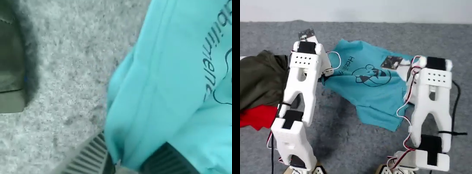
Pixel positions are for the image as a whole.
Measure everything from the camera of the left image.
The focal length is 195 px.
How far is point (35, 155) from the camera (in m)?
0.211
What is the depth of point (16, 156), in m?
0.209
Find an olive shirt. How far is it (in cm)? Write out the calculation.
Pixel: (11, 64)
Edges: (13, 9), (13, 112)
Size in the image = 112 - 9 = 103 px
Actual size: about 9.0 cm
Distance from the camera = focal length * actual size / size in the image = 195 * 9.0 / 103 = 17.0 cm
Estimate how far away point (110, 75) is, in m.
0.188
